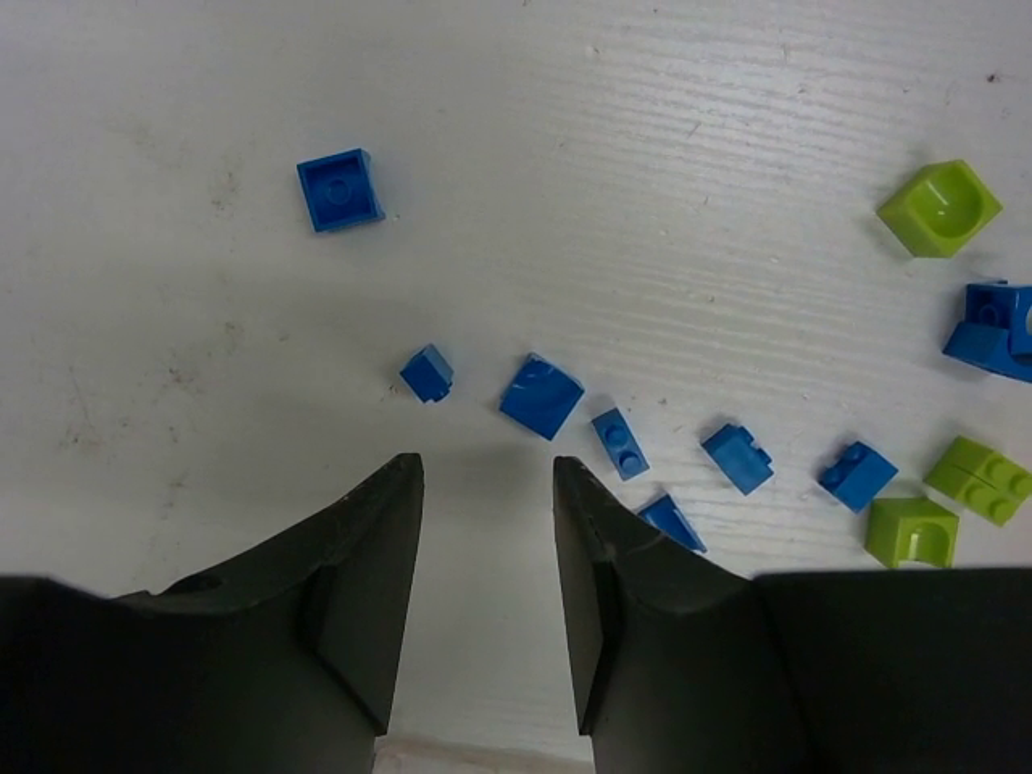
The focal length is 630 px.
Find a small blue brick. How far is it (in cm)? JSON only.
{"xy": [861, 471], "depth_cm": 16.4}
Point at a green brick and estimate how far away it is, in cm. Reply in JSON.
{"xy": [908, 528], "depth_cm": 16.5}
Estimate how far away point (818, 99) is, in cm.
14.8
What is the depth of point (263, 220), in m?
0.15
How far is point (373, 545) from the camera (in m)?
0.10
